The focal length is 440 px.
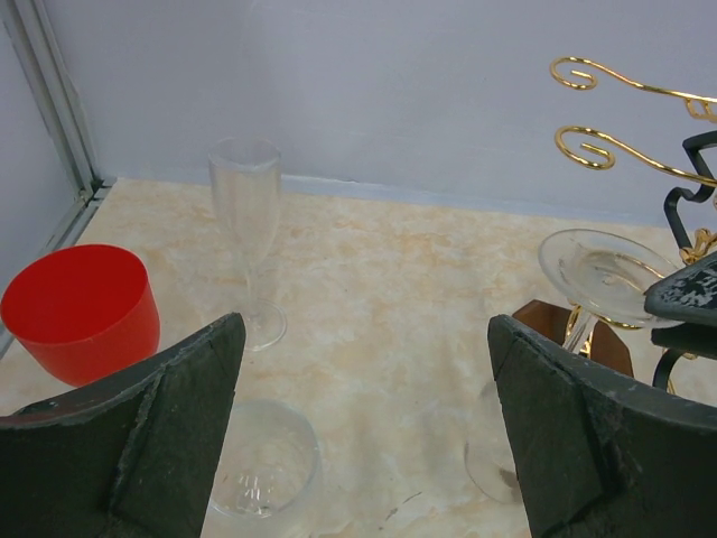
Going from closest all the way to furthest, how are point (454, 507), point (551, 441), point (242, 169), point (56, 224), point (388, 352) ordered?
point (551, 441) < point (242, 169) < point (454, 507) < point (388, 352) < point (56, 224)

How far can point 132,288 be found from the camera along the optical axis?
0.307 meters

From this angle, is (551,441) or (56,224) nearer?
(551,441)

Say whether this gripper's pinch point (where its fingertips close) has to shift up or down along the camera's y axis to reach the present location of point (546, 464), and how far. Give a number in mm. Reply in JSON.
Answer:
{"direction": "down", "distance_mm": 27}

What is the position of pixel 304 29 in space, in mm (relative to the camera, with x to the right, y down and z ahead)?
(-73, -291, 526)

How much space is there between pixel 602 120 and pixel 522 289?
0.904 feet

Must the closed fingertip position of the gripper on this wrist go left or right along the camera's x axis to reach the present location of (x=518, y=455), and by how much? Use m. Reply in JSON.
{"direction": "right", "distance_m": 0.042}

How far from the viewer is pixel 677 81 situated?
0.575 m

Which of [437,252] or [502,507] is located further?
[437,252]

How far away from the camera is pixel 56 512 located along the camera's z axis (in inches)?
2.52

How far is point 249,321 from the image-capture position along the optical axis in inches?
18.67

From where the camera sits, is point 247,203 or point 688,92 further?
point 688,92

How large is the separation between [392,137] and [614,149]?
334mm

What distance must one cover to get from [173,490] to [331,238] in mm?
501

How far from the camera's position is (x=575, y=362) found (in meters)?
0.100

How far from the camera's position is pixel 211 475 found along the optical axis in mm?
119

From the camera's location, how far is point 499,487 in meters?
0.385

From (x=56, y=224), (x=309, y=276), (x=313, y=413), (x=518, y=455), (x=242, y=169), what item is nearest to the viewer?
(x=518, y=455)

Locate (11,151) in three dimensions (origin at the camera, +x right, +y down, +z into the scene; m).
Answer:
(-0.399, -0.133, 0.490)

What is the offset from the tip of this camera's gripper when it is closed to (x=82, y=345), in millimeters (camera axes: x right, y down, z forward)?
(-165, 25, 104)

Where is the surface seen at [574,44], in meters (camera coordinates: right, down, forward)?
(0.262, -0.281, 0.540)

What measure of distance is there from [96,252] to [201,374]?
0.241 meters

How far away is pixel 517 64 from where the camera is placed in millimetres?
558

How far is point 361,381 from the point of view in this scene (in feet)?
1.452

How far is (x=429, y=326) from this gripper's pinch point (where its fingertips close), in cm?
36.6

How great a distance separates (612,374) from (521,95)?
1.904 ft

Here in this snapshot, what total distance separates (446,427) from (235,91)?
0.487 meters
